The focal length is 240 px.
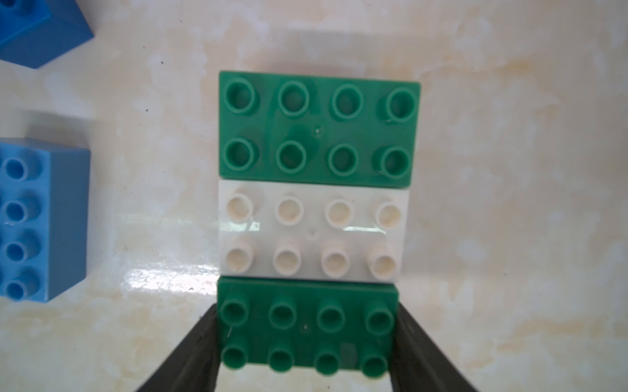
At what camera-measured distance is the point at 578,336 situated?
0.465 feet

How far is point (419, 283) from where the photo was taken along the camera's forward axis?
13.0 cm

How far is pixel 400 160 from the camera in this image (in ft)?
0.25

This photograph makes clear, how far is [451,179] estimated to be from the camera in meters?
0.12

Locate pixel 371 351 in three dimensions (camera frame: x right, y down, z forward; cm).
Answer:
(2.0, 5.0, 8.5)

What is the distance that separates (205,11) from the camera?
101 mm

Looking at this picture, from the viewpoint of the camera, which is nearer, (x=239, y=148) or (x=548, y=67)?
(x=239, y=148)

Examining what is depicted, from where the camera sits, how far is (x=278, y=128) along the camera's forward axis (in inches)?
2.85

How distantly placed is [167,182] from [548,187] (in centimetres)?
19.1

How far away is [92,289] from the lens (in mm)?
121

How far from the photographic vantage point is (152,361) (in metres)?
0.13

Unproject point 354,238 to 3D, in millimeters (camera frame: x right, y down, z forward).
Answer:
(13, 13, 81)

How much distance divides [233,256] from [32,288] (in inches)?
3.78

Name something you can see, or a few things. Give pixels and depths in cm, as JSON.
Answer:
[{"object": "white brick", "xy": [313, 229], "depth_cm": 8.0}]

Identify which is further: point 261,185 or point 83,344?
point 83,344

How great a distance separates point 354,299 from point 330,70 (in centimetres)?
9.2

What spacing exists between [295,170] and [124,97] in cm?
9.7
